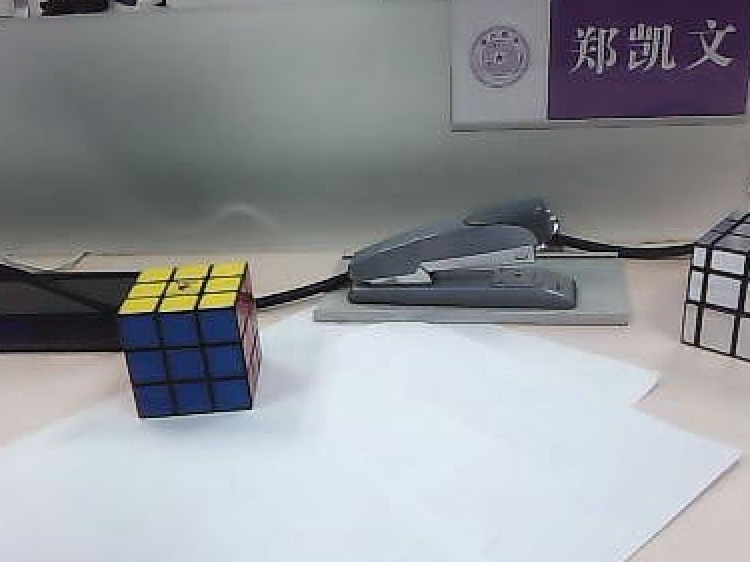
Q: If the grey stapler @ (475, 259) slid steadily rightward across the picture while the colourful cube @ (187, 319) stayed put, would their side-to-side gap shrink at first?
A: no
Q: If the picture were mirrored horizontally, on which side of the colourful cube @ (187, 319) would the grey stapler @ (475, 259) show up, left or right?
A: left
